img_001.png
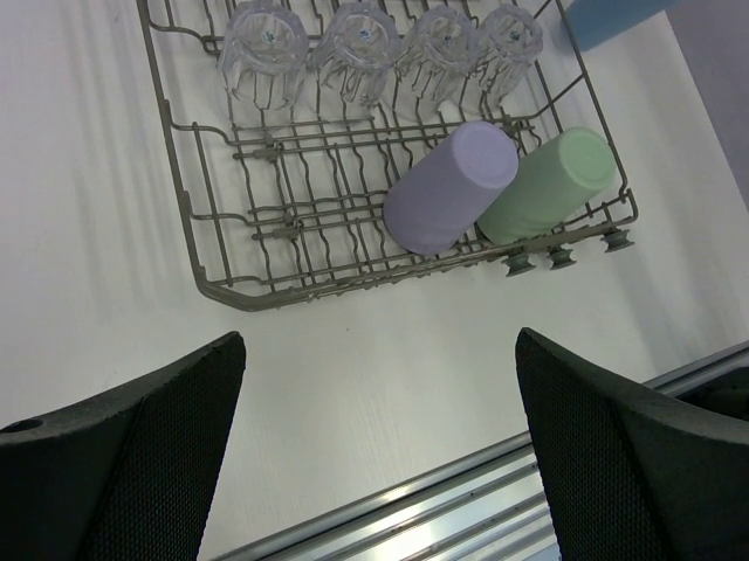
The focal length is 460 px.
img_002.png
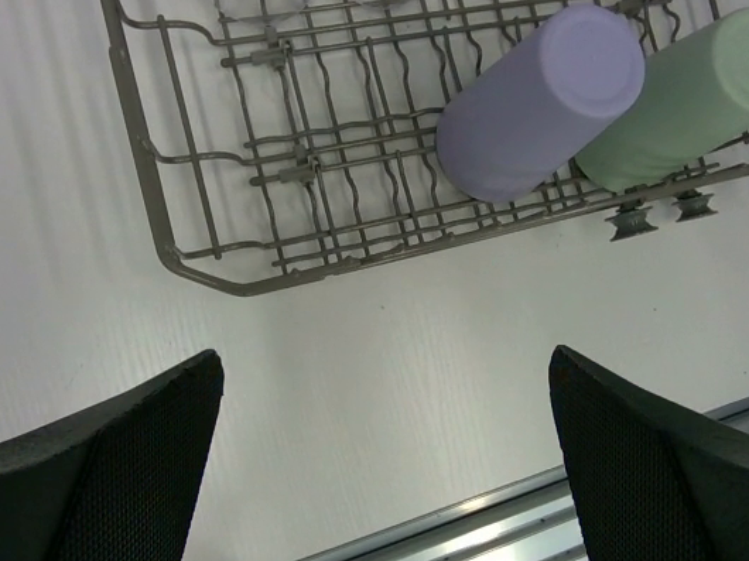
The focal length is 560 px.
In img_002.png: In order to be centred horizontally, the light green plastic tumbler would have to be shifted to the left.
